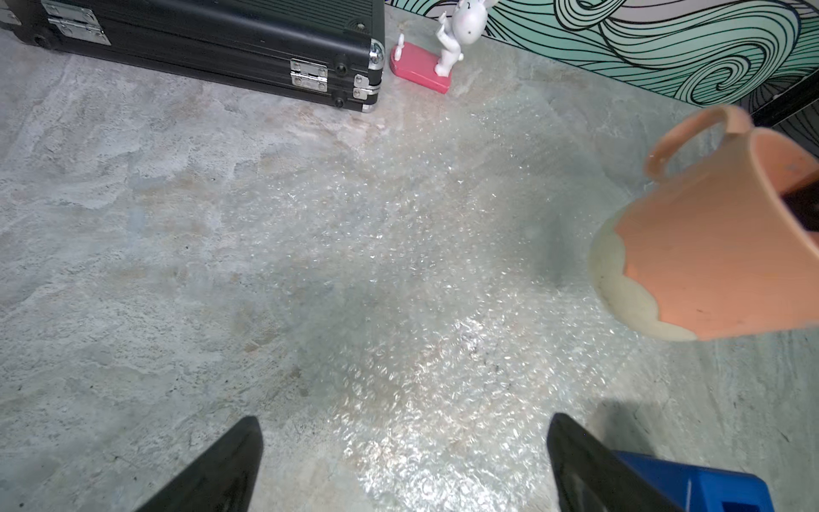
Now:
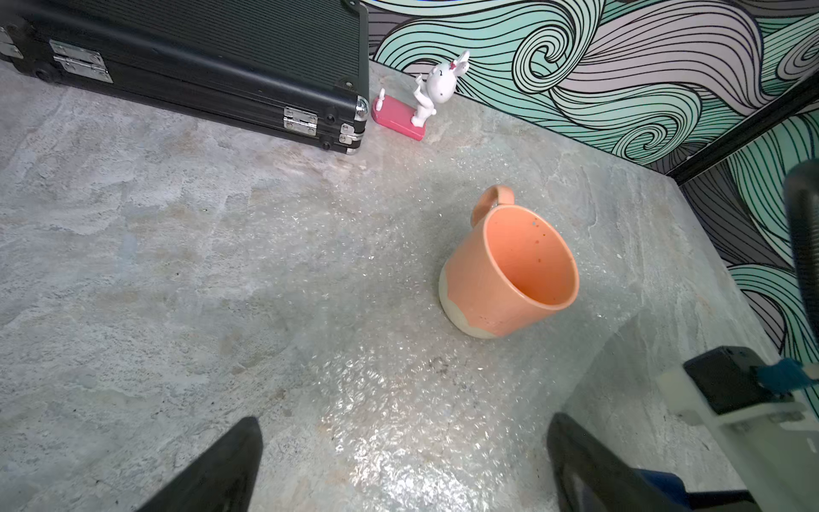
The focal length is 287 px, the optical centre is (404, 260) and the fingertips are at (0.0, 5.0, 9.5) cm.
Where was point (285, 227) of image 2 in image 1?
[297, 196]
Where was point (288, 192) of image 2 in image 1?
[300, 157]
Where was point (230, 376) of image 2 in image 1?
[244, 354]
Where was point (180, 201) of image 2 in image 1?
[187, 170]
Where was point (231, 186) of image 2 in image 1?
[240, 152]
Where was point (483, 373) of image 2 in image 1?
[519, 353]
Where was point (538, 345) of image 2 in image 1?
[583, 322]
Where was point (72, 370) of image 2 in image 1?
[87, 347]
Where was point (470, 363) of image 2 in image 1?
[504, 343]
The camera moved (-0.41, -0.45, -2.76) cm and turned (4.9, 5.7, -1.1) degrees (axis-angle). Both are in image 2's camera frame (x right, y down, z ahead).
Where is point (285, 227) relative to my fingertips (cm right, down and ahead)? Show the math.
Match in image 1: (297, 196)
Lens distortion: small
With the camera's turn undone = (297, 196) rotated by (-4.9, -5.7, 1.1) degrees = (266, 217)
Disparity in x = 266 − 285 = -19 px
Pixels from centre = 266 − 404 = -138 px
Depth = (focal length × move right − pixels from centre × move ahead) / disparity = (287 × (-0.41) − (-138) × (-2.76)) / (-19) = (-117.67 − 380.88) / (-19) = -498.55 / (-19) = 26.2 cm
Right of the camera ≈ -10.9 cm
Down from the camera ≈ -2.8 cm
Offset = (right, down, depth) − fingertips = (-10.9, -2.8, 26.2) − (0.0, 5.0, 9.5) = (-10.9, -7.8, 16.7) cm
Is that point where the fingertips would close? no
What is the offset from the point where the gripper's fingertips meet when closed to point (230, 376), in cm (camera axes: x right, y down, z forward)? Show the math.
Match in image 1: (244, 354)
Lens distortion: small
With the camera's turn undone = (244, 354) rotated by (-4.9, -5.7, 1.1) degrees = (196, 386)
Disparity in x = 196 − 230 = -34 px
Pixels from centre = 196 − 404 = -208 px
Depth = (focal length × move right − pixels from centre × move ahead) / disparity = (287 × (-0.41) − (-208) × (-2.76)) / (-34) = (-117.67 − 574.08) / (-34) = -691.75 / (-34) = 20.3 cm
Right of the camera ≈ -12.2 cm
Down from the camera ≈ 7.7 cm
Offset = (right, down, depth) − fingertips = (-12.2, 7.7, 20.3) − (0.0, 5.0, 9.5) = (-12.2, 2.7, 10.8) cm
Is that point where the fingertips would close? no
